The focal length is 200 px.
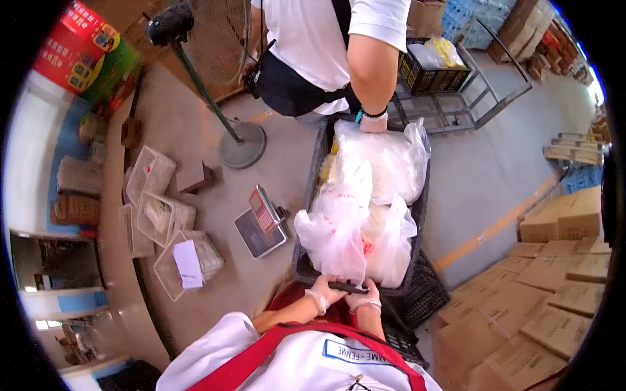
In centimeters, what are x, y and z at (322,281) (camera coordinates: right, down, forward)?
(2.7, 20.6, 46.8)

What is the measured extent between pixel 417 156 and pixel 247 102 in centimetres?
144.8

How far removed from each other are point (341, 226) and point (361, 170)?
138 millimetres

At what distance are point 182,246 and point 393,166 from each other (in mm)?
1398

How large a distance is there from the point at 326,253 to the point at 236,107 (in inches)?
60.85

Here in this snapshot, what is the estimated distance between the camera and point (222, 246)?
1448 mm

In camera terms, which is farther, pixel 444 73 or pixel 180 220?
pixel 180 220

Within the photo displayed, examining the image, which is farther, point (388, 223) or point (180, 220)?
point (180, 220)

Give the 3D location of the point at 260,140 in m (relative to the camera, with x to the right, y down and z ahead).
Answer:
(-0.402, -0.461, 1.508)

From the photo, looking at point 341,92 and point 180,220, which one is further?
point 180,220

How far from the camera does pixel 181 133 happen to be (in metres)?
1.706

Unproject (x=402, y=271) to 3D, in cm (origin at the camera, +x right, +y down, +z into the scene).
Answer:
(24.1, 19.4, 47.0)

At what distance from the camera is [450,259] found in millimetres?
1769

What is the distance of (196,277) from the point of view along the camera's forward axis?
112.8 centimetres

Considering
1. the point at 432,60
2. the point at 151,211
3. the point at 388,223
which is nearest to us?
the point at 388,223

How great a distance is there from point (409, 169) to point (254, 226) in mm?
1070

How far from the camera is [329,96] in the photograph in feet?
1.564

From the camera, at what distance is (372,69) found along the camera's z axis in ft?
0.799

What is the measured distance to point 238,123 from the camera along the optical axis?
5.083 feet

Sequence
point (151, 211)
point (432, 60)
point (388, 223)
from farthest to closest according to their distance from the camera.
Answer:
point (151, 211) > point (432, 60) > point (388, 223)

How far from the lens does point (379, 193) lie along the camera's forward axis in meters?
0.511

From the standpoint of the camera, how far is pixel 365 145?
52.2 centimetres

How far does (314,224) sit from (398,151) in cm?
31.7
